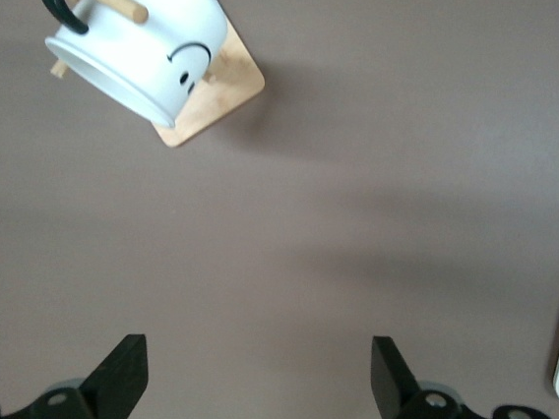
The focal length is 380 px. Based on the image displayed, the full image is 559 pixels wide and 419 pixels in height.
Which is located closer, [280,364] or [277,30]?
[277,30]

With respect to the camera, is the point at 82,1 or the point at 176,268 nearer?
the point at 82,1

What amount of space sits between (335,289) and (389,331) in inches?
4.01

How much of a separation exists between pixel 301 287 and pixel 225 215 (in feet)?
0.491

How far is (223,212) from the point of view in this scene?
0.541m

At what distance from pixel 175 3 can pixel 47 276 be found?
0.497 m

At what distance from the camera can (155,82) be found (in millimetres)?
241

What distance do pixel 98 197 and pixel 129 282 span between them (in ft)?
0.436

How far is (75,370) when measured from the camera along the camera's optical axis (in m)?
0.591

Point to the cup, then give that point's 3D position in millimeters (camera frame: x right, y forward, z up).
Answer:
[139,46], at (-85, 231, 98)

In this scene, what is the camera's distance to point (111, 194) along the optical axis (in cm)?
54.7

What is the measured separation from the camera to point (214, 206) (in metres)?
0.540

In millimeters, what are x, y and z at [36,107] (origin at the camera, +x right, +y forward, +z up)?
(-341, 537, 143)

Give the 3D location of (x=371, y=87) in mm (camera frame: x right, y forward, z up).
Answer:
(122, 504, 162)

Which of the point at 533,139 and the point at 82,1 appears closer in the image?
the point at 82,1

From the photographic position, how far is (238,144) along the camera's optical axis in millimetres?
526

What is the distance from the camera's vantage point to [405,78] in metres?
0.499

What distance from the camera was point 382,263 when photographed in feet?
1.760
